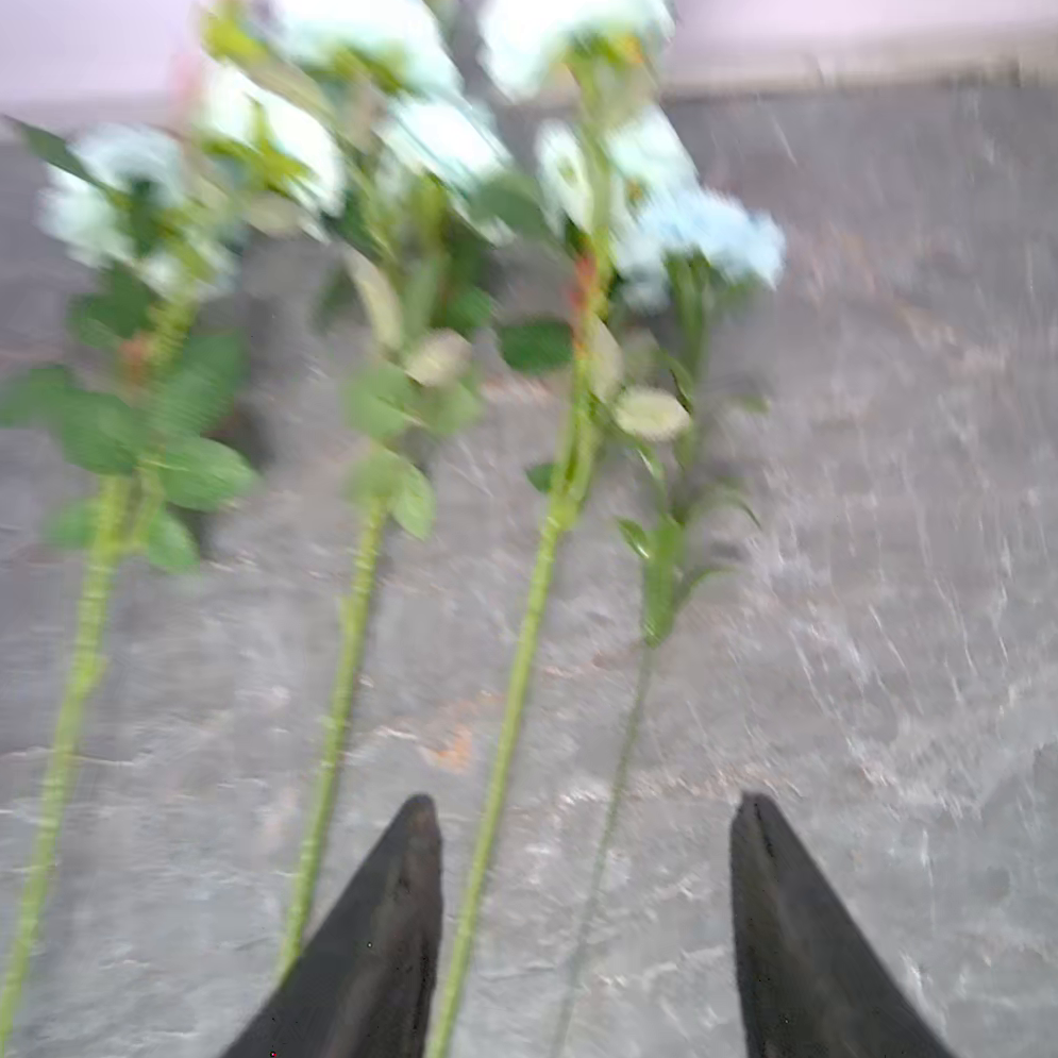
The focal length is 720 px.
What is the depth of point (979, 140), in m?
0.369
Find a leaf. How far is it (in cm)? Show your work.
Pixel: (208, 473)
Edges: (161, 460), (246, 492)
Size in the image = √((246 - 161)² + (492 - 460)²) = 91 px
True size ≈ 3.9 cm
Depth = focal length × true size / size in the image = 720 × 3.9 / 91 = 30.9 cm
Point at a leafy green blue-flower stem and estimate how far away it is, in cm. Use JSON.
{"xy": [585, 412], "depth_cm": 30.6}
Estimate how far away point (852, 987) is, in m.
0.064
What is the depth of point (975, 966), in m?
0.268
